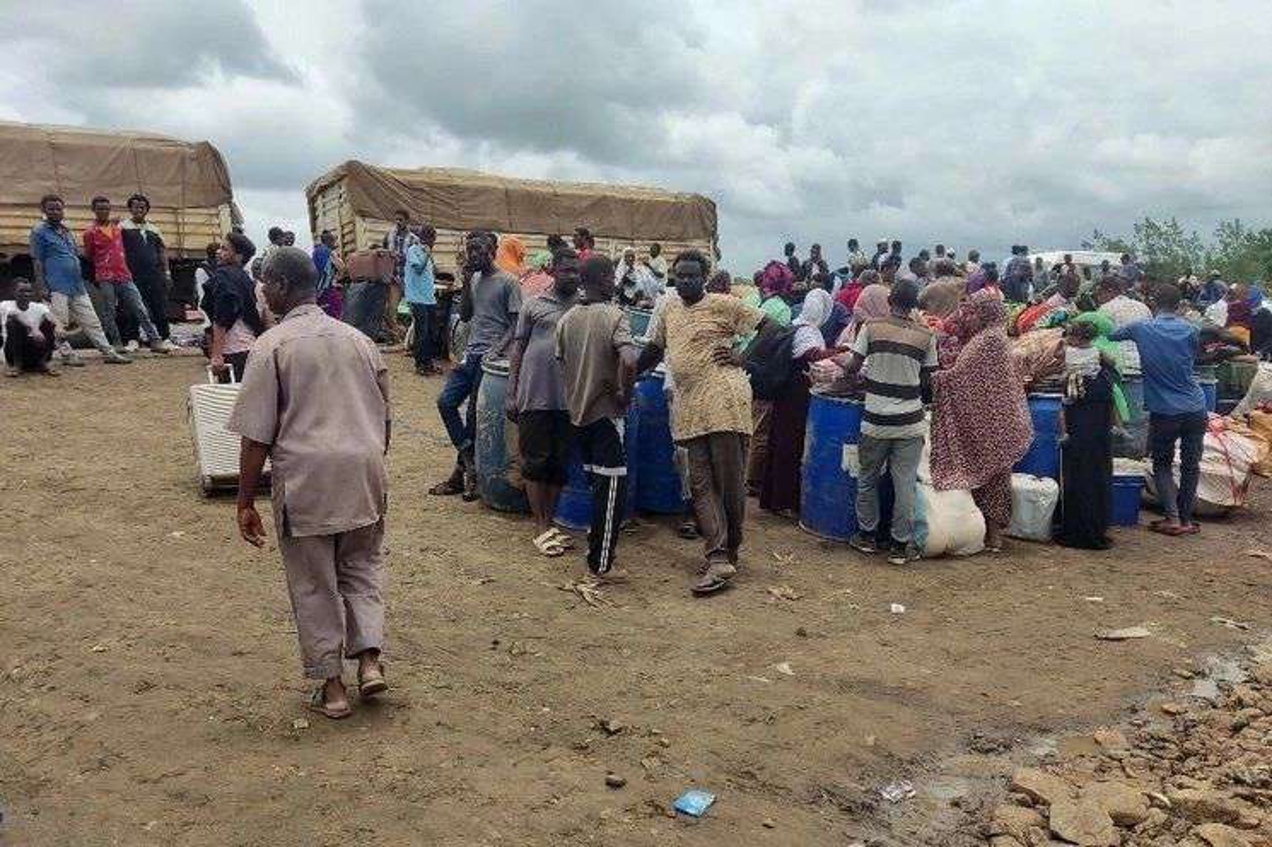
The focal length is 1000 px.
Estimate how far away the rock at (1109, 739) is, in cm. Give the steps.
Edges: (1094, 741), (1126, 738)
True size: about 13.0 cm
Apparent size = sqrt((1126 - 1094)^2 + (741 - 738)^2) = 32 px
Depth = focal length * true size / apparent size = 1000 * 13.0 / 32 = 406.2 cm
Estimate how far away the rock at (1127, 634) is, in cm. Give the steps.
Edges: (1096, 638), (1151, 630)
True size: about 28.9 cm
Apparent size = sqrt((1151 - 1096)^2 + (638 - 630)^2) = 56 px
Depth = focal length * true size / apparent size = 1000 * 28.9 / 56 = 516.1 cm
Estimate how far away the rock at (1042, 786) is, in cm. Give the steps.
Edges: (1011, 772), (1071, 799)
True size: about 22.9 cm
Apparent size = sqrt((1071 - 1011)^2 + (799 - 772)^2) = 66 px
Depth = focal length * true size / apparent size = 1000 * 22.9 / 66 = 347.0 cm
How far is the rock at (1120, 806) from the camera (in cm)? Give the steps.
Edges: (1092, 782), (1141, 822)
True size: about 21.8 cm
Apparent size = sqrt((1141 - 1092)^2 + (822 - 782)^2) = 63 px
Depth = focal length * true size / apparent size = 1000 * 21.8 / 63 = 346.0 cm
